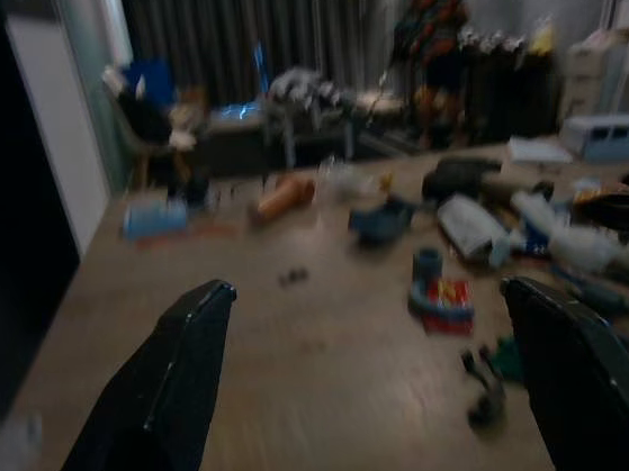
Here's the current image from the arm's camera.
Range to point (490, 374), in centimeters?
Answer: 31.9 centimeters
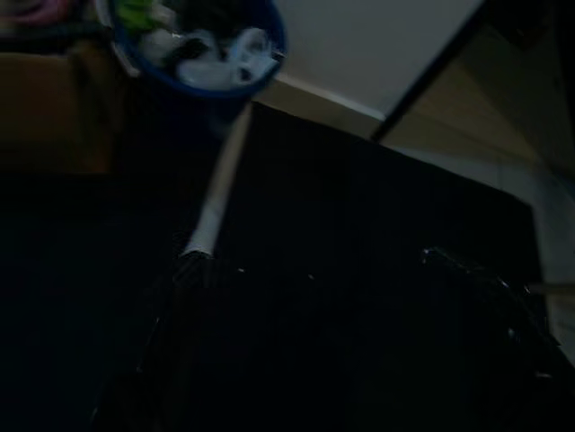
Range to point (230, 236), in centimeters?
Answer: 78.5 centimeters
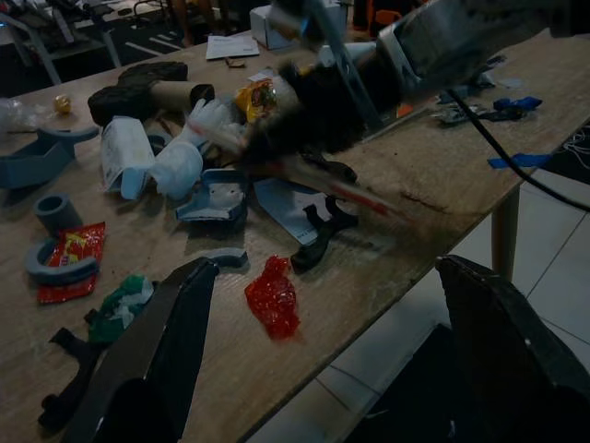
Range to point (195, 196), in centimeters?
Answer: 34.5 centimeters
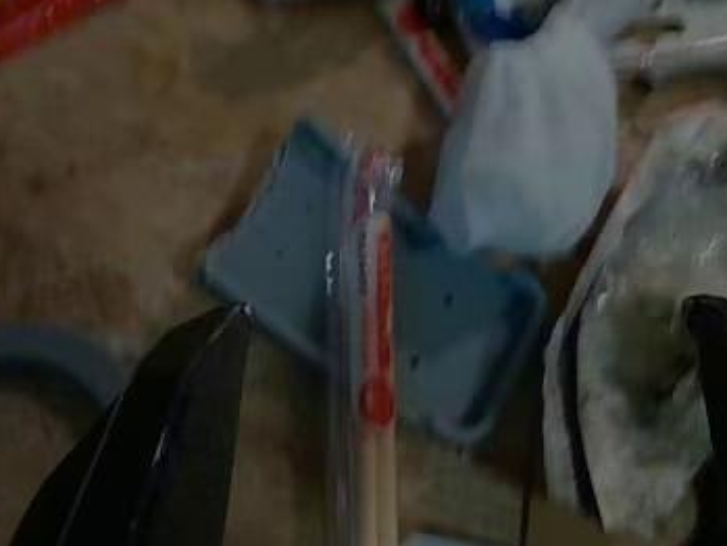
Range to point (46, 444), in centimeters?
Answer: 19.4 centimeters
